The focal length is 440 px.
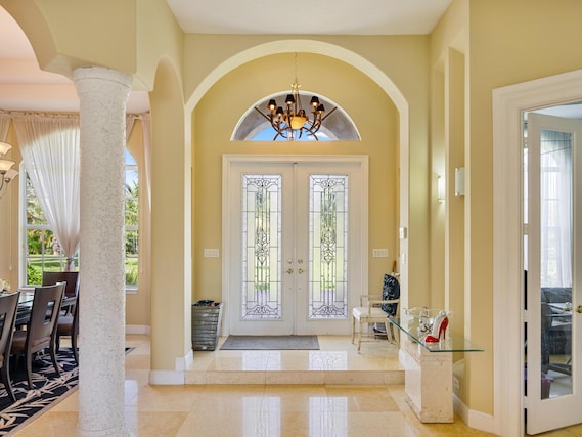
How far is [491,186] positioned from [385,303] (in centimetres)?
239

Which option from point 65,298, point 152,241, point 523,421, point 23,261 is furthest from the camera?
point 23,261

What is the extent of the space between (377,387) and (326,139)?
323 centimetres

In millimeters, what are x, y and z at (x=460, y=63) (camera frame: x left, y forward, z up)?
(-1527, 3961, 1389)

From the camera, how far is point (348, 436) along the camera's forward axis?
336cm

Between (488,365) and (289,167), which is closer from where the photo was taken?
(488,365)

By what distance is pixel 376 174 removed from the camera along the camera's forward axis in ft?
19.5

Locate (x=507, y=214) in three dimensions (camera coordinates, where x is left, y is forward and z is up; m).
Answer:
(-1.64, 3.32, 0.03)

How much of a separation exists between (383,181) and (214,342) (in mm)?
2995

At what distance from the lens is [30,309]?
467 centimetres

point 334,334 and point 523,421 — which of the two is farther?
point 334,334

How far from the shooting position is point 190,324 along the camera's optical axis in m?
4.85

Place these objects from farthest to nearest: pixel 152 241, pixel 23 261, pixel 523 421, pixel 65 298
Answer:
pixel 23 261
pixel 65 298
pixel 152 241
pixel 523 421

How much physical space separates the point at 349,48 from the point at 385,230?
2470mm

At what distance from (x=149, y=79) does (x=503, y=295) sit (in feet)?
10.5

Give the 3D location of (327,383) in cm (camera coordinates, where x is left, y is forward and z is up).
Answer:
(-37, 444, -165)

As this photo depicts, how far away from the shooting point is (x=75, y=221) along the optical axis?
6.54m

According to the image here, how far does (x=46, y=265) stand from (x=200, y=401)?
4.02 metres

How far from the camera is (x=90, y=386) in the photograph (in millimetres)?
2973

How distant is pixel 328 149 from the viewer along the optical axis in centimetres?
596

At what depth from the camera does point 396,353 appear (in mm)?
5058

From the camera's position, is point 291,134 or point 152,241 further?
point 291,134

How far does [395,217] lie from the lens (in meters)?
5.91
